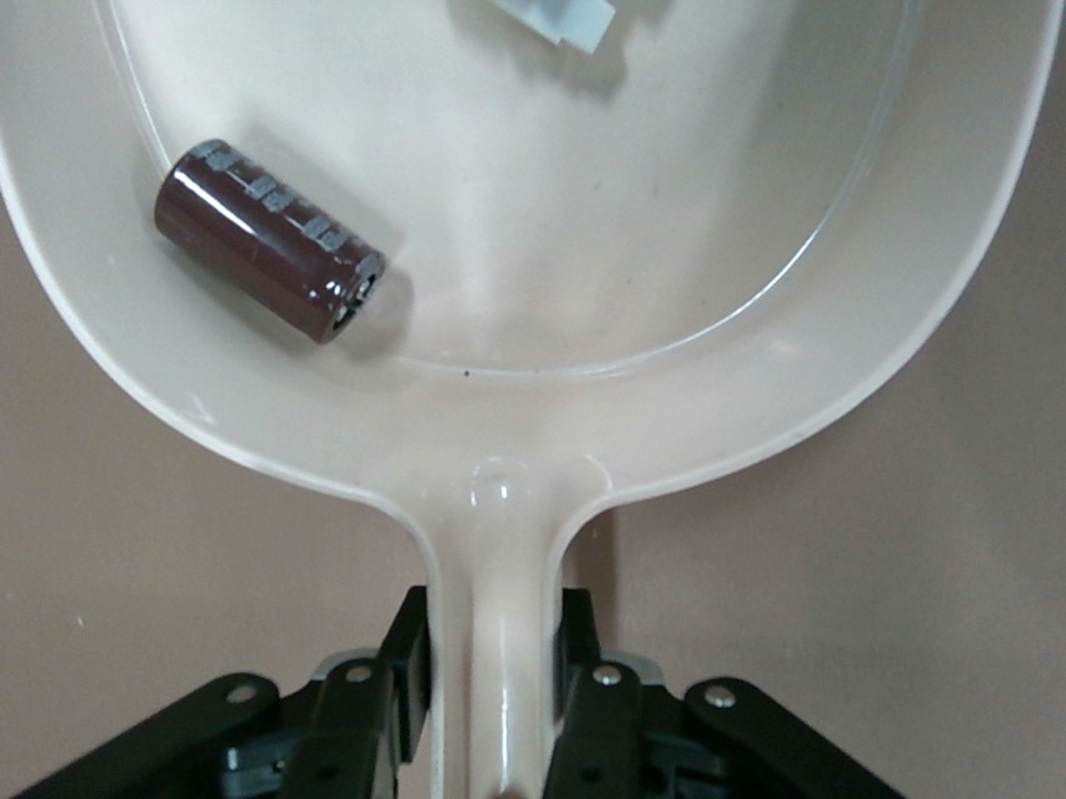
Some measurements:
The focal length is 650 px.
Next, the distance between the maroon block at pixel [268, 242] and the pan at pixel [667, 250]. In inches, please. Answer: 4.0 inches
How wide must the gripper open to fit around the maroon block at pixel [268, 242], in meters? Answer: 0.028 meters
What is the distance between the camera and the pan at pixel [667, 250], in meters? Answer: 0.173 meters
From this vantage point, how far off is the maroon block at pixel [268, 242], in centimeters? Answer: 15.8 centimeters
